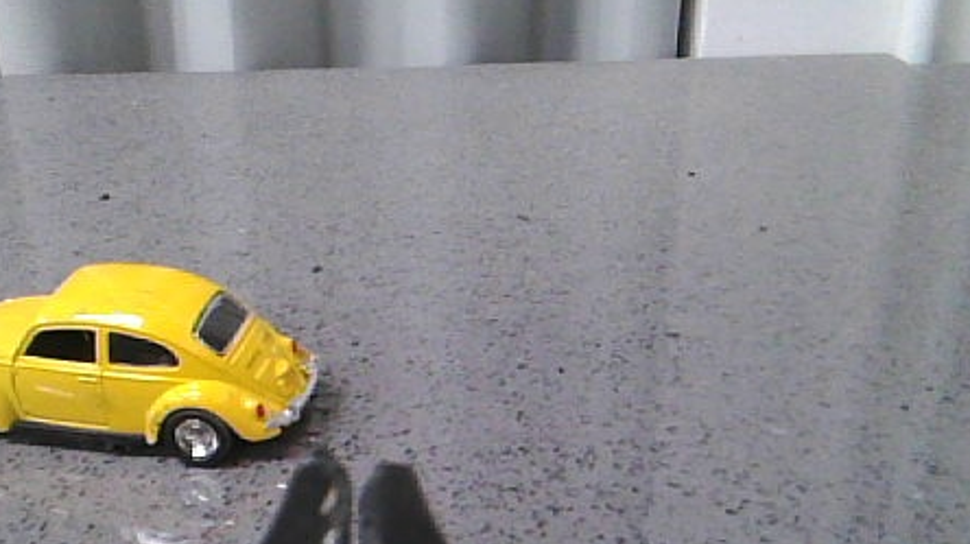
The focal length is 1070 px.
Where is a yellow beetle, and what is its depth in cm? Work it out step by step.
Pixel: (138, 348)
Endpoints: (109, 432), (129, 265)
Apparent span = sqrt((129 - 109)^2 + (432 - 265)^2) = 168 px
Physical span ≈ 4.7 cm
Distance from the camera = focal length * physical span / apparent span = 1070 * 4.7 / 168 = 29.9 cm
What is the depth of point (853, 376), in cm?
31.4
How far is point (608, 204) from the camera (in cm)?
44.2
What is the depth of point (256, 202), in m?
0.459
